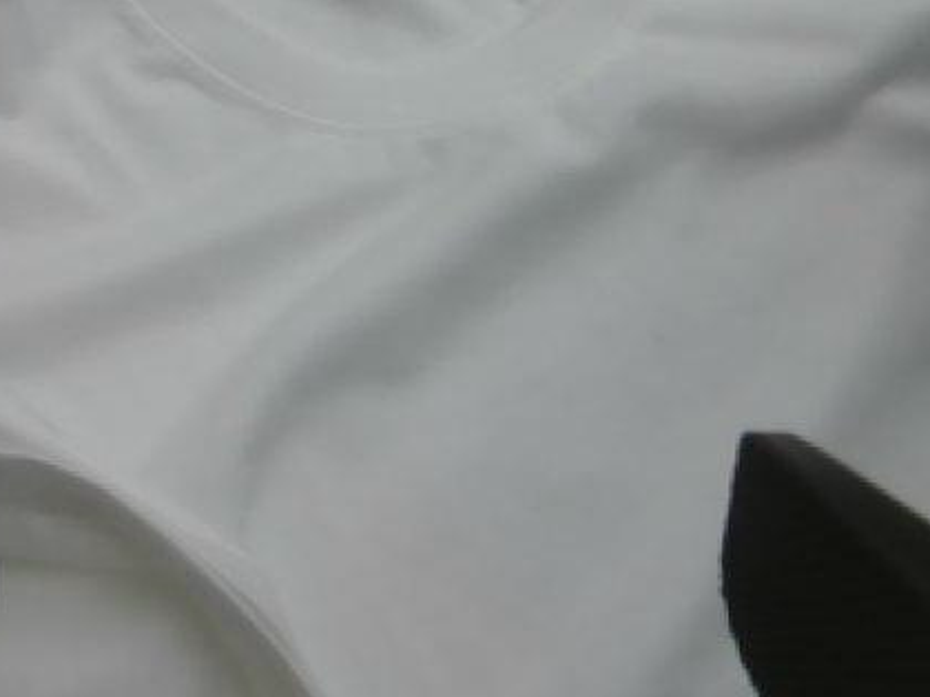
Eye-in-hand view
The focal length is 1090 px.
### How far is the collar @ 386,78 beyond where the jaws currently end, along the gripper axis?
About 212 mm along the axis.

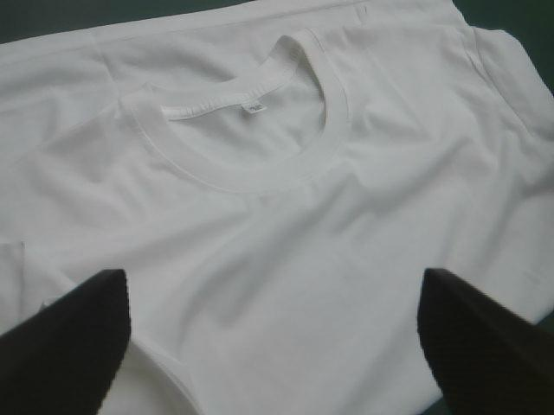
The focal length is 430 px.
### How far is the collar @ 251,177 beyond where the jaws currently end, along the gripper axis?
About 206 mm along the axis.

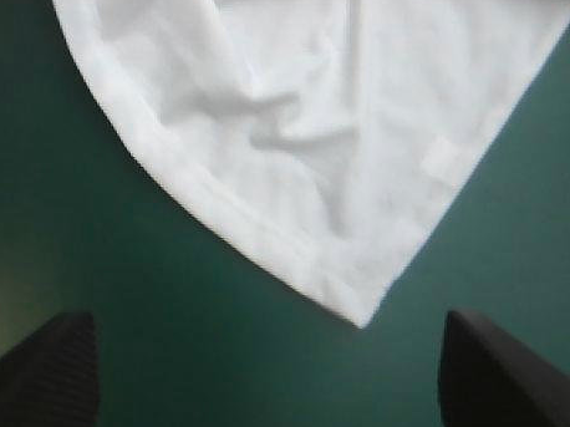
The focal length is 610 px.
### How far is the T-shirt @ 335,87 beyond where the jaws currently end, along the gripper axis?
About 200 mm along the axis.

